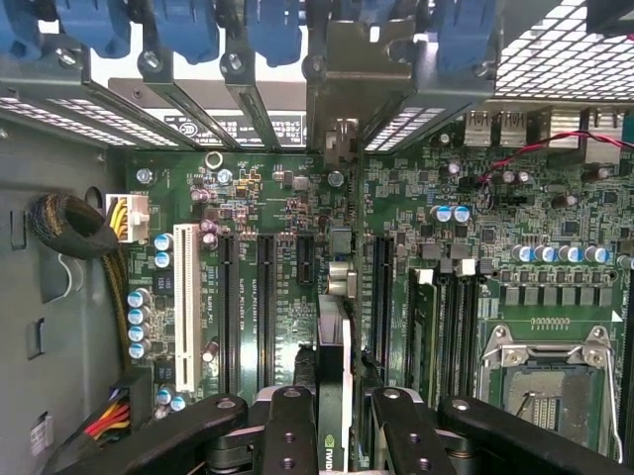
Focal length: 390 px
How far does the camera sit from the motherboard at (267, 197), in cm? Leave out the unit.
20.7
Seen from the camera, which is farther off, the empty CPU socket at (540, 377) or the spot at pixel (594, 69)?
empty CPU socket at (540, 377)
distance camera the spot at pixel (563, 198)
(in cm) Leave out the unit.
20.1
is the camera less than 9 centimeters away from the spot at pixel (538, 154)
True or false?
False
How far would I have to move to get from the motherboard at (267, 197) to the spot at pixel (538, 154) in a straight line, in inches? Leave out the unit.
5.7
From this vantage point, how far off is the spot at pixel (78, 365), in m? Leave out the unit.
0.177
